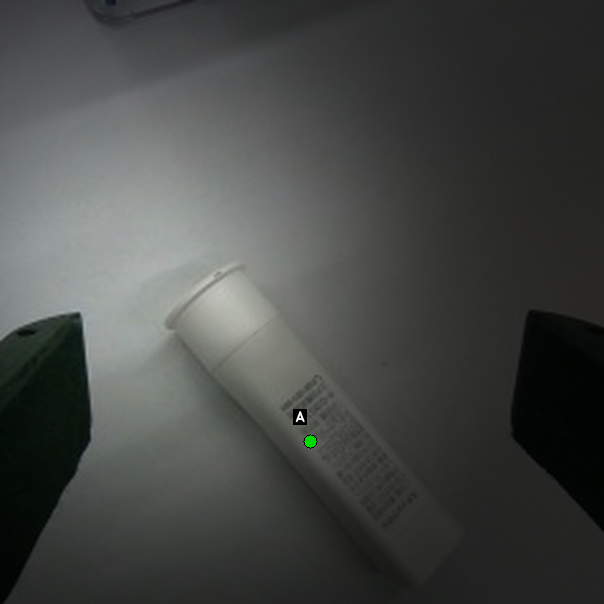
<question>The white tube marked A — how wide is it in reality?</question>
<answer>0.8 inches</answer>
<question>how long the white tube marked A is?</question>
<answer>3.4 inches</answer>
